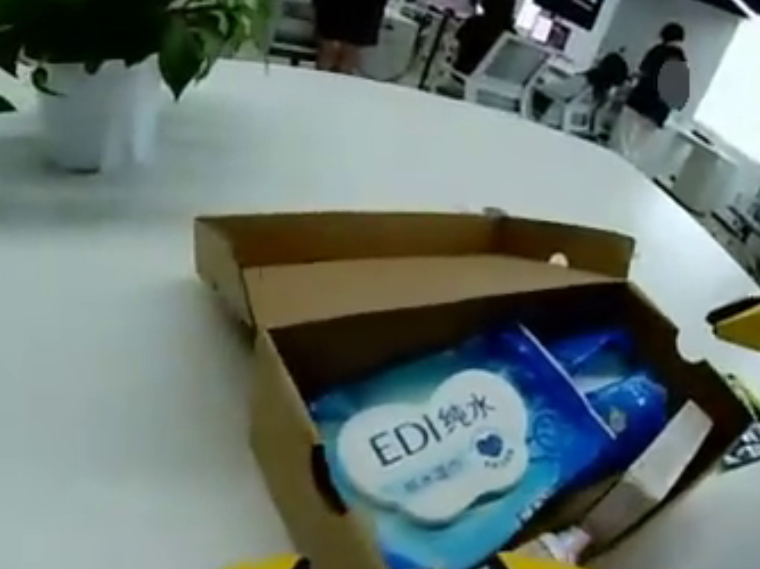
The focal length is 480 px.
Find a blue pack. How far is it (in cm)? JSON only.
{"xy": [449, 444], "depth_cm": 24.8}
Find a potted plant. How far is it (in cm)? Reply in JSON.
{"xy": [117, 1], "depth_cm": 26.4}
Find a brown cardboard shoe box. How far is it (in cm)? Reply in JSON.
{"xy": [333, 319], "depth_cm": 22.0}
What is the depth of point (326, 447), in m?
0.24
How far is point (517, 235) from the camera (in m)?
0.45
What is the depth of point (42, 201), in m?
0.35
